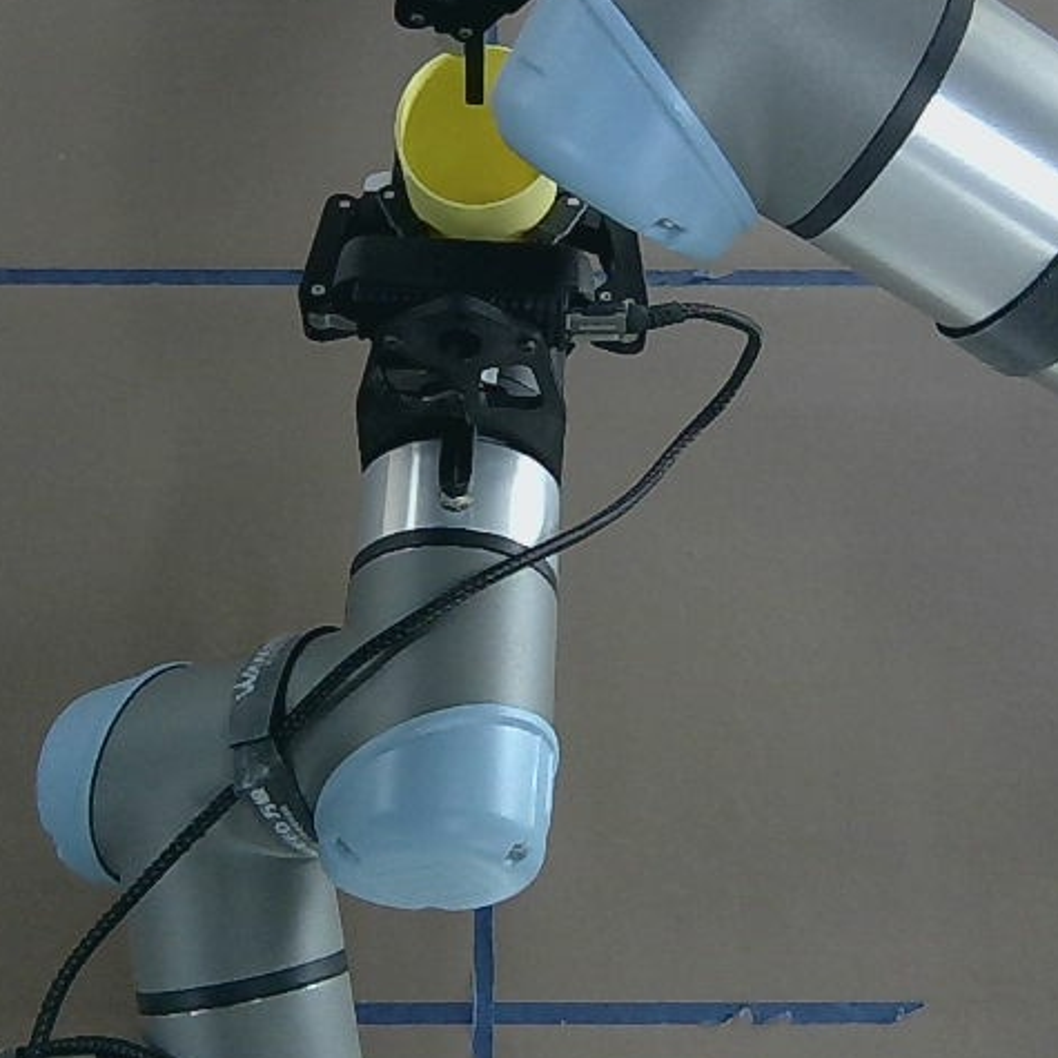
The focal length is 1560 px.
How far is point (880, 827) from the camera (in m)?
0.79
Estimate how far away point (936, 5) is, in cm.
37.2
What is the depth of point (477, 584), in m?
0.52
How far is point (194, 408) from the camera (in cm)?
86.6
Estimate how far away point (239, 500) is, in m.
0.85
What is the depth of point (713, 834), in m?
0.79
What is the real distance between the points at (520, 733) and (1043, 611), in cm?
42.9
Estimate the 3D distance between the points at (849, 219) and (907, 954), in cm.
49.8
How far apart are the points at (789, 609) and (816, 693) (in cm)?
4.7
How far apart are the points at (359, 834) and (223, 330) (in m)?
0.46
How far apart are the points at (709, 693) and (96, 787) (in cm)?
36.1
